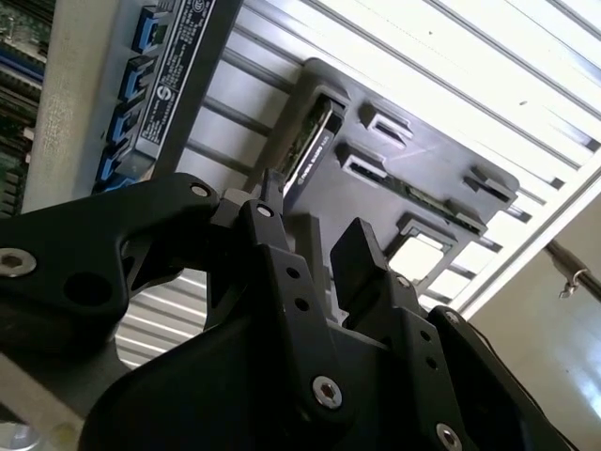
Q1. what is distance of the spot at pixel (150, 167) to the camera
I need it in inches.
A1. 11.4 in.

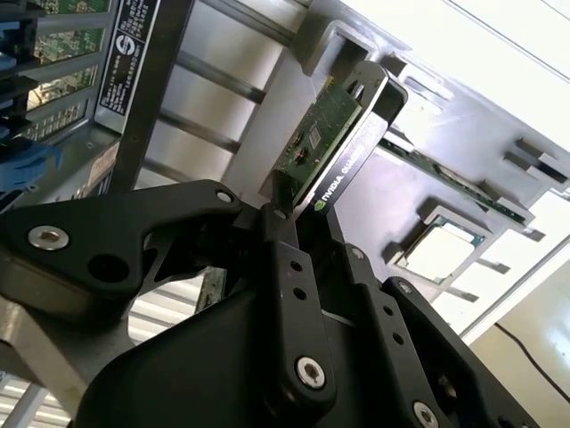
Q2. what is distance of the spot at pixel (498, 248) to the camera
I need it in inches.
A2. 11.7 in.

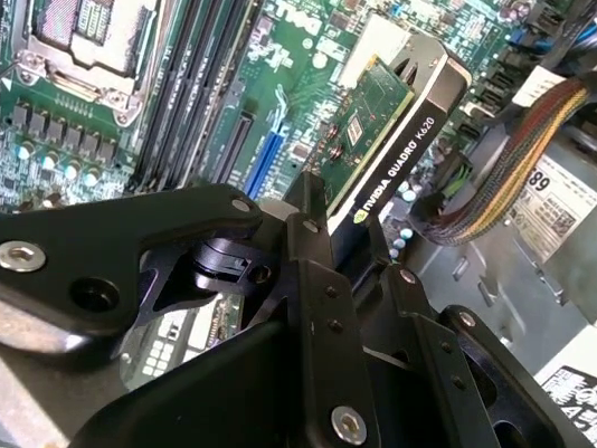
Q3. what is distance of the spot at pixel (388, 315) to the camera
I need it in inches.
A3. 4.3 in.

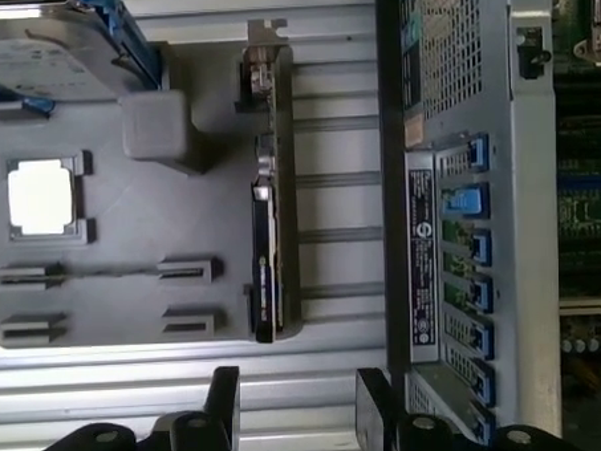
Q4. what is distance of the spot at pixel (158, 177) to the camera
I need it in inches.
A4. 14.0 in.

